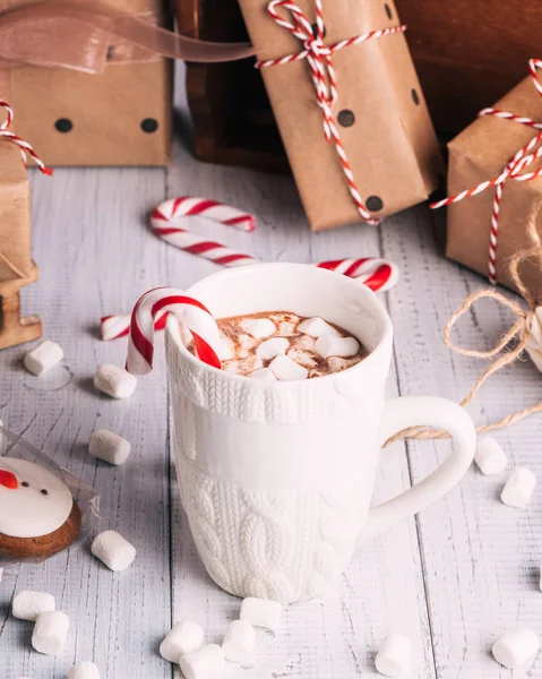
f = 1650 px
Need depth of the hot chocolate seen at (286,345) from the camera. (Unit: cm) 63.8
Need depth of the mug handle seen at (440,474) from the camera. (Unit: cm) 65.2
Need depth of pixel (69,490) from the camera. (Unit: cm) 70.5
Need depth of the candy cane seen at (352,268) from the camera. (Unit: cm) 86.6
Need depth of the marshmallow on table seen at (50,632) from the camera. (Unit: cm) 64.7
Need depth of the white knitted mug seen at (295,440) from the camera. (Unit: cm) 60.6
